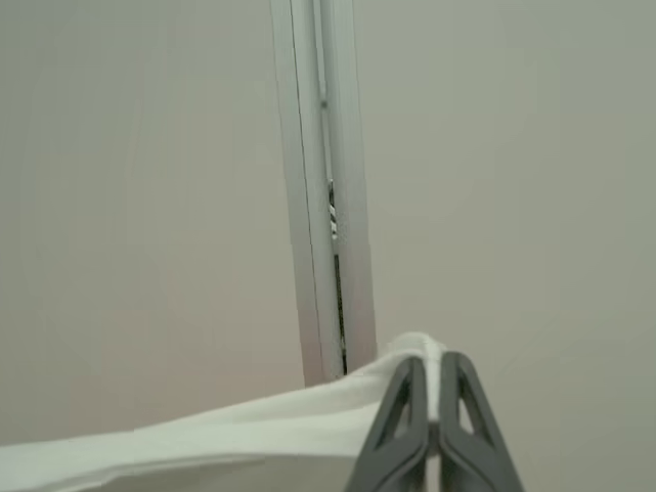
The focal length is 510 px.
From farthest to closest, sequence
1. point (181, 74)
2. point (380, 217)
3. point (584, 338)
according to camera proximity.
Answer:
1. point (181, 74)
2. point (380, 217)
3. point (584, 338)

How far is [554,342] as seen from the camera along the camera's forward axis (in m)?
0.42

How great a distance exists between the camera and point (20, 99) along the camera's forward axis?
57.9 cm

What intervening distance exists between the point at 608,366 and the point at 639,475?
0.347ft

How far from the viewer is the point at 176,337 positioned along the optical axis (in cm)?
52.2

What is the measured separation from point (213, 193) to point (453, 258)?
23.5cm

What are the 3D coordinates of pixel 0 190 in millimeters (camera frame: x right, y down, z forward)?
(-319, -51, 579)

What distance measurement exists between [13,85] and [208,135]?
8.19 inches

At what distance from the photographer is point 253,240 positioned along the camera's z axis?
50.9cm

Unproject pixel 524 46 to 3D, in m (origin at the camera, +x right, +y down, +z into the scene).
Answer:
(0.170, -0.174, 0.445)

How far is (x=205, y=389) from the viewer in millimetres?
511

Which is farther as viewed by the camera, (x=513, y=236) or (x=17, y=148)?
(x=17, y=148)

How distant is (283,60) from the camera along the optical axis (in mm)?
503

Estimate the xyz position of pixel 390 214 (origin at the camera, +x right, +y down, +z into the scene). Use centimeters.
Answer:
(5.8, -2.9, 47.4)

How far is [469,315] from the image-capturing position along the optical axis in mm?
446

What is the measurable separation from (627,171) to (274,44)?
33.7 centimetres

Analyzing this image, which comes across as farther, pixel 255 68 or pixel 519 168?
pixel 255 68

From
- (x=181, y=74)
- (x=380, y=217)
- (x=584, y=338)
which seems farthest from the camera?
(x=181, y=74)

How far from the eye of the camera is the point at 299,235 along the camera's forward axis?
1.623ft

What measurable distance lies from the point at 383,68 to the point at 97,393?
41.8cm

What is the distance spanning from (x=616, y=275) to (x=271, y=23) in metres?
0.39

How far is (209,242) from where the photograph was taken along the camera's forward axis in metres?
0.52

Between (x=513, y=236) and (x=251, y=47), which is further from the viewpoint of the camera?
(x=251, y=47)
